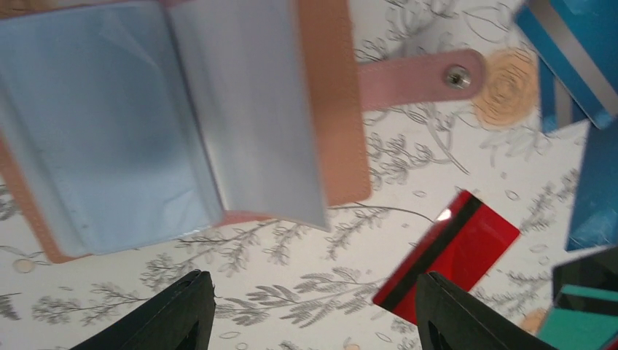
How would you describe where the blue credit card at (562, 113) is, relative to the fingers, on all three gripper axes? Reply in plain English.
13.2 centimetres to the right, 3.0 centimetres up and 9.5 centimetres forward in the gripper frame.

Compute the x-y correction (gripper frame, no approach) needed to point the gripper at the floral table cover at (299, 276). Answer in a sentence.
The in-plane displacement from the gripper axis to the floral table cover at (299, 276) amounts to 0.9 centimetres to the left and 5.5 centimetres down.

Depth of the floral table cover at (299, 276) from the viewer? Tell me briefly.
About 17.7 centimetres.

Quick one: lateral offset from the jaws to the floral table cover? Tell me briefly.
About 0.9 centimetres to the left, I think.

